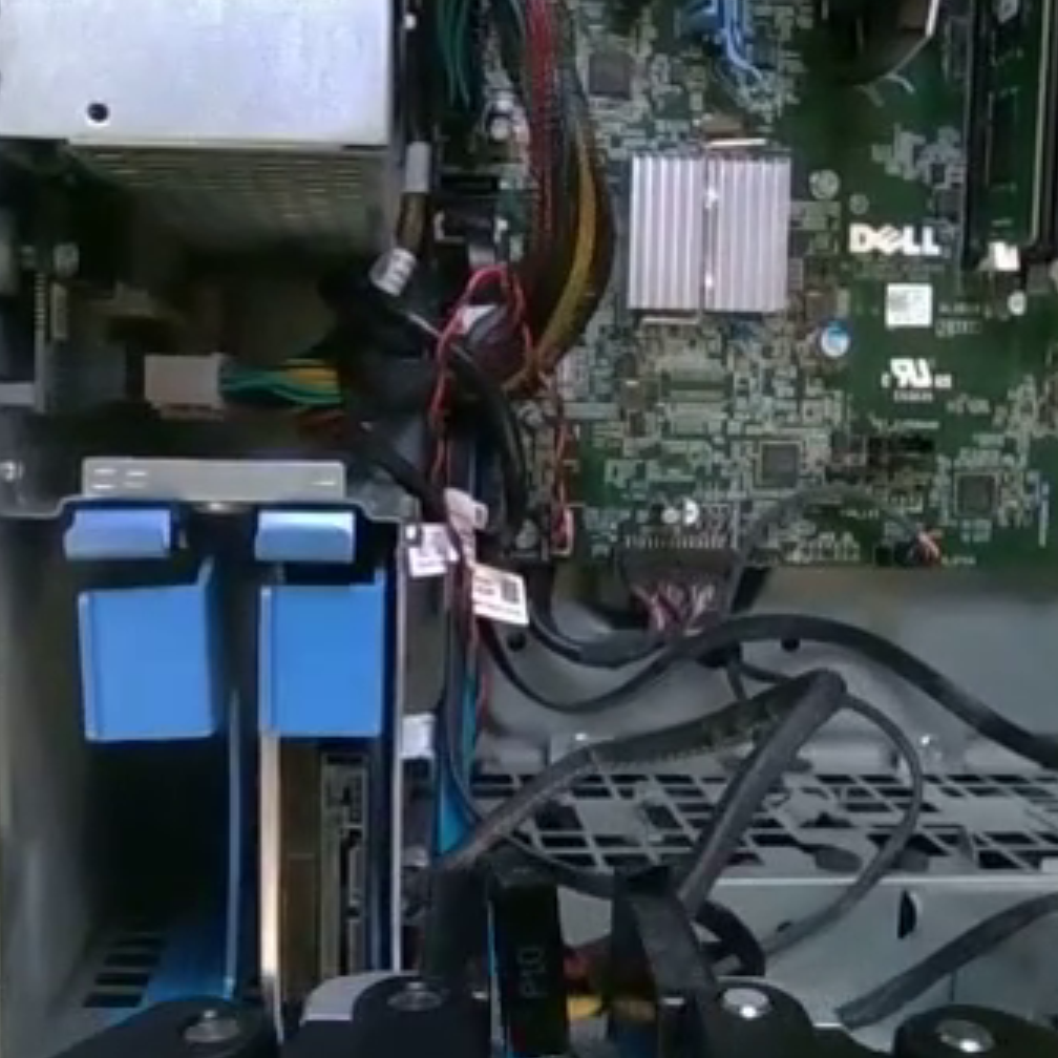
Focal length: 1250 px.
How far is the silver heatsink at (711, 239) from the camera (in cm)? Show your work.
Physical span ≈ 4.2 cm
Edges: (711, 152), (711, 310)
Span in the image = 310 - 152 = 158 px
Distance from the camera = focal length * physical span / span in the image = 1250 * 4.2 / 158 = 33.2 cm
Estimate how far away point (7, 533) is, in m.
0.212
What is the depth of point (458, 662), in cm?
29.2
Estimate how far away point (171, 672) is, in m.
0.216
